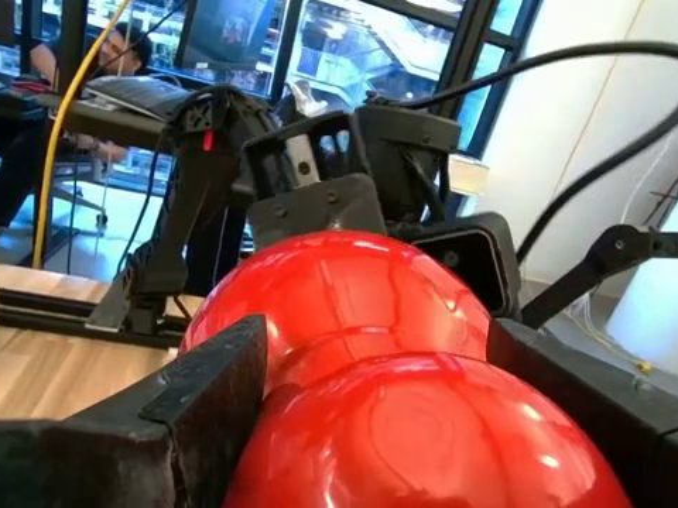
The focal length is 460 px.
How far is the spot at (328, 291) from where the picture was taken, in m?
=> Approx. 0.116 m.
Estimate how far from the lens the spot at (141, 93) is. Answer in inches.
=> Approx. 41.2 in.
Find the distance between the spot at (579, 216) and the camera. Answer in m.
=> Approx. 2.482 m.
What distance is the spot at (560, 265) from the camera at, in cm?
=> Approx. 258.0 cm.
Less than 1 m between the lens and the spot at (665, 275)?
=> No.
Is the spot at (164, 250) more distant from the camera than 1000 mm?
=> No.
